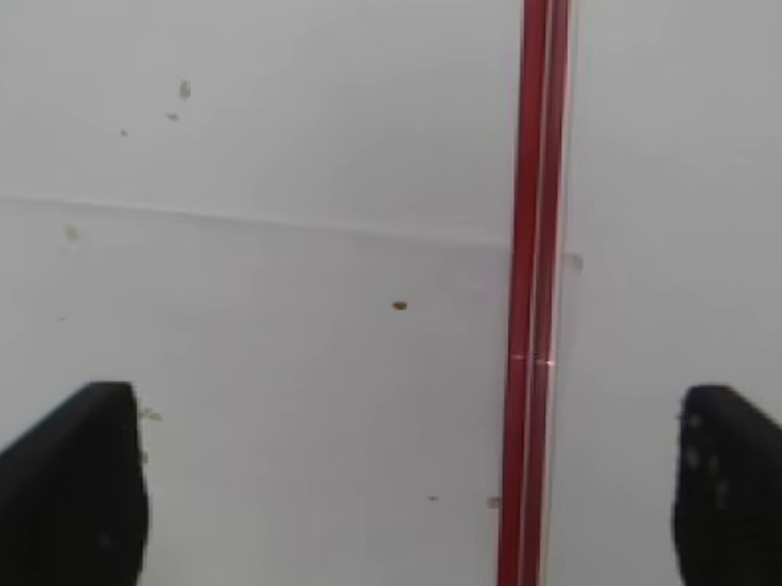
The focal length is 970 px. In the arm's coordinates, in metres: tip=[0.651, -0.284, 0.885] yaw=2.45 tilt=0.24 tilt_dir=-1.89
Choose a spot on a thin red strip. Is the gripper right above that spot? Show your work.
Thin red strip: at (546, 223)
Going straight down, the gripper lands at: (449, 256)
Gap right in the picture ~ 0.023 m
Gap up in the picture ~ 0.009 m
Picture right, in the arm's axes = (cos(yaw), sin(yaw)) = (cos(2.45), sin(2.45)) = (-0.770, 0.638)
Picture up, in the arm's axes = (-sin(yaw), cos(yaw)) = (-0.638, -0.770)
Move = gap right * picture right + gap up * picture up = 0.023 * (-0.770, 0.638) + 0.009 * (-0.638, -0.770) = (-0.023, 0.008) m
New position = tip + move = (0.651, -0.284) + (-0.023, 0.008) = (0.628, -0.276) m
Distance to move = sqrt((-0.023)**2 + 0.008**2) = 0.024 m
Lined up (within 0.02 m)? 0.024 >= 0.02, so no
